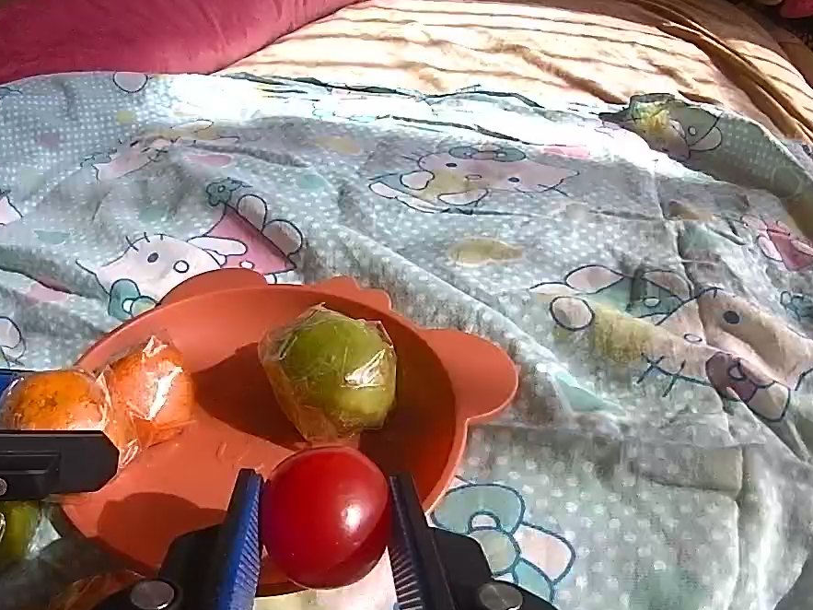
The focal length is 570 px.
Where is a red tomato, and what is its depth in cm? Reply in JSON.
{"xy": [327, 517], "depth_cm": 10.5}
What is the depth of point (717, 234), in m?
0.24
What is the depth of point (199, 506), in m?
0.18
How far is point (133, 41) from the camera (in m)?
0.49
